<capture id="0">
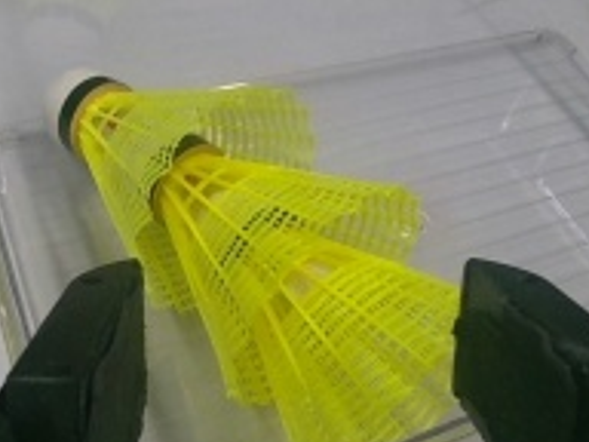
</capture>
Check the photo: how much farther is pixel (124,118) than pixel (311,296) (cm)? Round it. 4 centimeters
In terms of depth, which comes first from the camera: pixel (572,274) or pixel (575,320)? pixel (575,320)
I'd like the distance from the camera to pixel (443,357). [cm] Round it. 11 centimeters
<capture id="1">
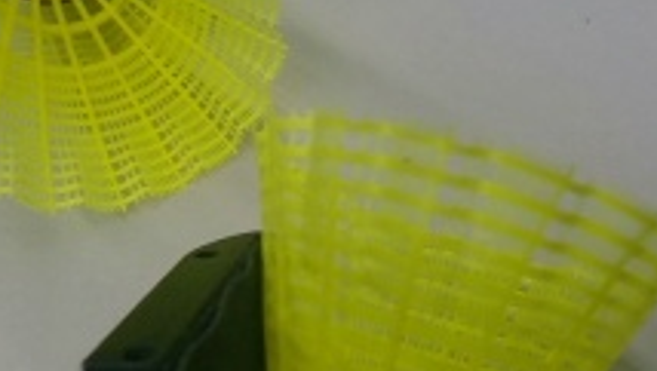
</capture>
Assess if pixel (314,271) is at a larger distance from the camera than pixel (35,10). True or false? false
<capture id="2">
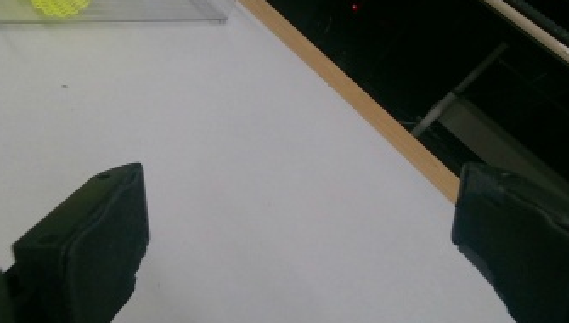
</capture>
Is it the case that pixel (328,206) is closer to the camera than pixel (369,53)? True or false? true
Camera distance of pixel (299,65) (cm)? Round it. 43 centimeters
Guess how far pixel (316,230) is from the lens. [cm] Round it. 27 centimeters
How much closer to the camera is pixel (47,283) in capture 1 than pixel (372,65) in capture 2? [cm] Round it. 154 centimeters
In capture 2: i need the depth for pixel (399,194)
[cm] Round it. 35 centimeters
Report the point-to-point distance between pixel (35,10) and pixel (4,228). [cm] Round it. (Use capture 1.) 5 centimeters
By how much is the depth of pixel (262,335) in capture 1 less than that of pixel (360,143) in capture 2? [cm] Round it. 29 centimeters
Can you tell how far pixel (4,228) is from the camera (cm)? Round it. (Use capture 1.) 15 centimeters
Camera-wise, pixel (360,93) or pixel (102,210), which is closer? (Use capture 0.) pixel (102,210)
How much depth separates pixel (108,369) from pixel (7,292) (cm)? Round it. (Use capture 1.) 8 centimeters
